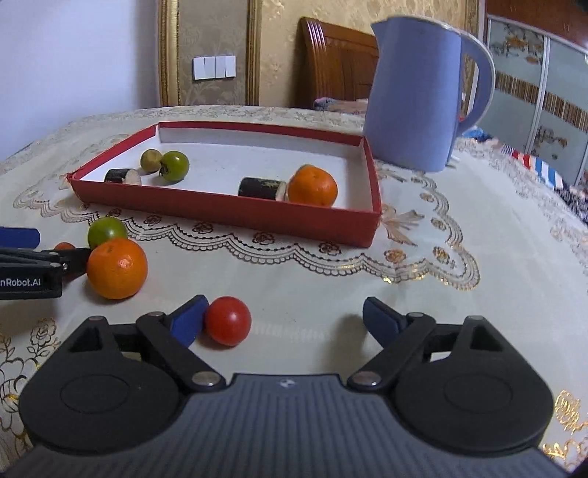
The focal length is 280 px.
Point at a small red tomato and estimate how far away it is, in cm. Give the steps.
Pixel: (227, 317)
Endpoints: (207, 308), (248, 332)
Apparent size = sqrt((248 - 207)^2 + (332 - 308)^2) = 48 px
Physical size: about 2.5 cm
Depth = focal length * physical size / apparent size = 280 * 2.5 / 48 = 14.6 cm
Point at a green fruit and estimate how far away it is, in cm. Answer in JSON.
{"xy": [103, 229], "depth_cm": 17.4}
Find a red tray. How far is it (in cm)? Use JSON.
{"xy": [225, 153], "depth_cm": 35.4}
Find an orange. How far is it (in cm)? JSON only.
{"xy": [117, 264], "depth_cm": 14.7}
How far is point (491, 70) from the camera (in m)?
0.273
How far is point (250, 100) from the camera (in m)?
1.060
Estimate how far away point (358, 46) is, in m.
1.162
